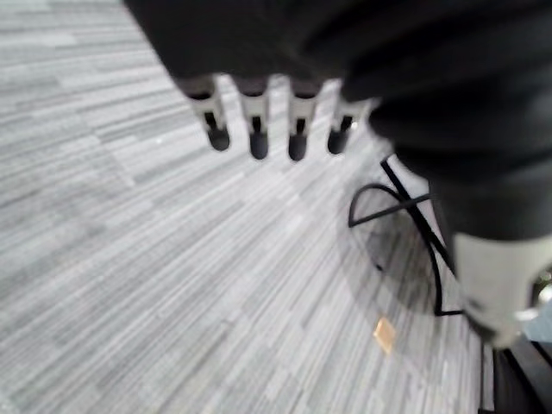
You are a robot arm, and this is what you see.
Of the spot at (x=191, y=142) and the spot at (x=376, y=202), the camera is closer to the spot at (x=191, y=142).
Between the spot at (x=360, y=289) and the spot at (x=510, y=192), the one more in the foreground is the spot at (x=510, y=192).
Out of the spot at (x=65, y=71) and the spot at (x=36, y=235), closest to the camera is the spot at (x=36, y=235).
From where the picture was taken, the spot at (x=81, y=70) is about 0.58 m away.
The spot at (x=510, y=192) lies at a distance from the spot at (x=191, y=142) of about 0.75 m.
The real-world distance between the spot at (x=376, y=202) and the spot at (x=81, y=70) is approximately 1.26 m.
